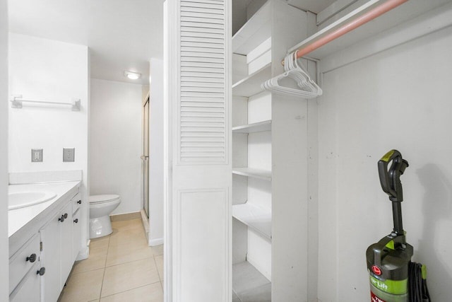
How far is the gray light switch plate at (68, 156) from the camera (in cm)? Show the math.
Edge pixels: (68, 148), (68, 162)
True span ≈ 15.9 cm
Span in the image = 162 - 148 = 14 px
Focal length ≈ 200 px
Depth = focal length × true span / span in the image = 200 × 15.9 / 14 = 227.1 cm
